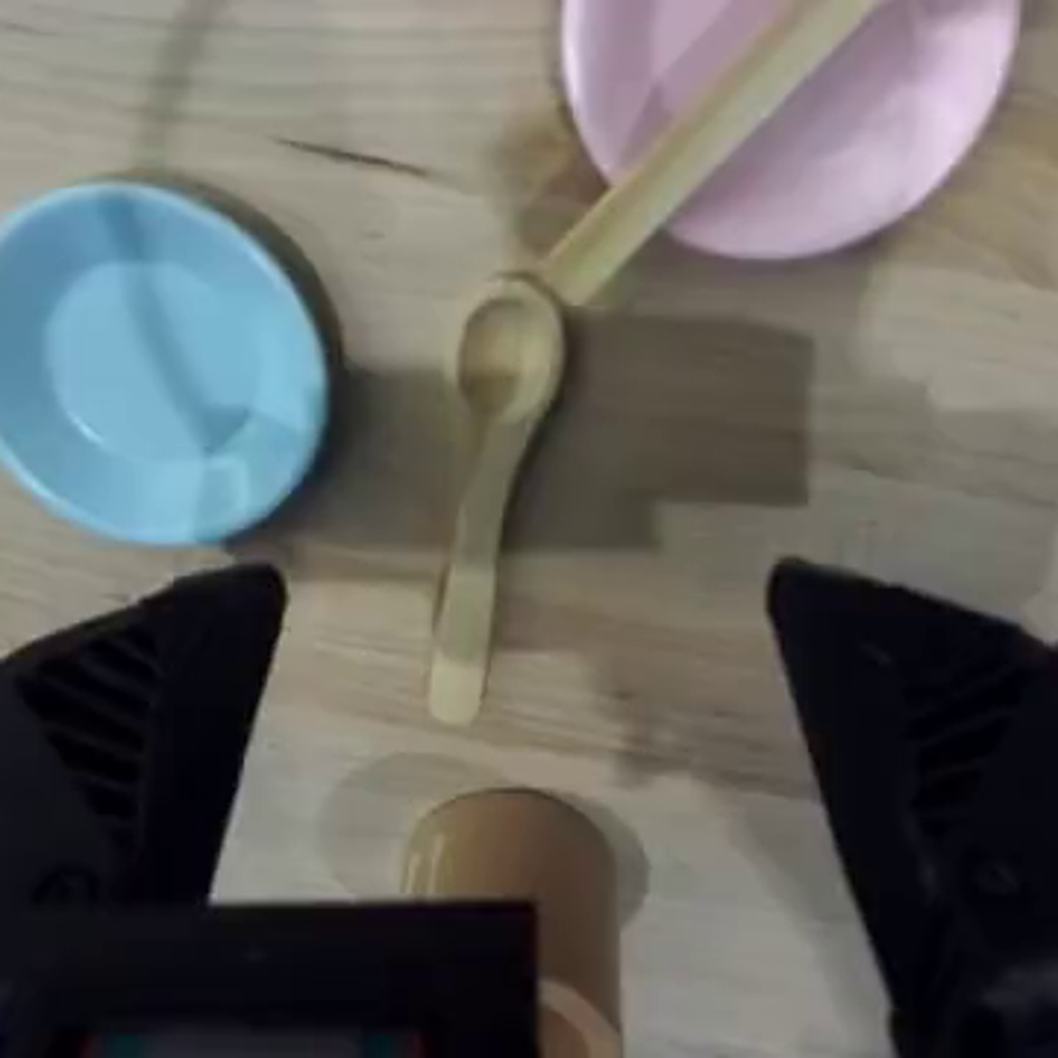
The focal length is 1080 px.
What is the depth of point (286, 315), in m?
0.218
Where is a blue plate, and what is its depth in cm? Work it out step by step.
Pixel: (139, 351)
Edge pixels: (2, 224), (280, 502)
Apparent size = √((280 − 2)² + (502 − 224)²) = 393 px
Physical size ≈ 7.8 cm
Depth = focal length × physical size ÷ apparent size = 1080 × 7.8 ÷ 393 = 21.4 cm
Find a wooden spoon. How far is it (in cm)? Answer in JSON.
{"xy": [512, 354], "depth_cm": 22.8}
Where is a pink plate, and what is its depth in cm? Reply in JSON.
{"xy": [865, 142], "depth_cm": 19.9}
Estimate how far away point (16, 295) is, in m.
0.223
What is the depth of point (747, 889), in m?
0.288
